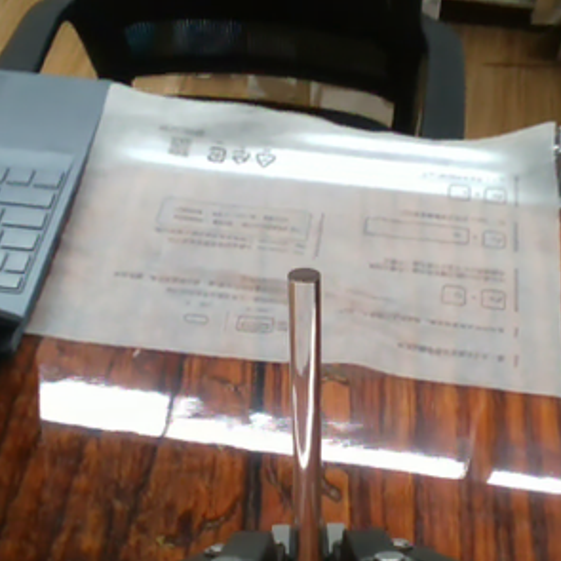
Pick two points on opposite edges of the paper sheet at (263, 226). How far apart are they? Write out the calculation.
Actual size: about 34.0 cm
Edges: (75, 205), (559, 261)
Size in pixels = sqrt((559 - 75)^2 + (261 - 205)^2) = 487 px
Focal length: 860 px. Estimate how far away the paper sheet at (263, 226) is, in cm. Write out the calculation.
Distance = focal length * actual size / size in pixels = 860 * 34.0 / 487 = 60.0 cm
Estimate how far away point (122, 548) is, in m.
0.467
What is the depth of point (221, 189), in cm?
62.2
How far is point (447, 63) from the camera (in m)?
1.062
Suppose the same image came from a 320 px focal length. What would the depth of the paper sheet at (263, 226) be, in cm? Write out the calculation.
Distance = focal length * actual size / size in pixels = 320 * 34.0 / 487 = 22.3 cm
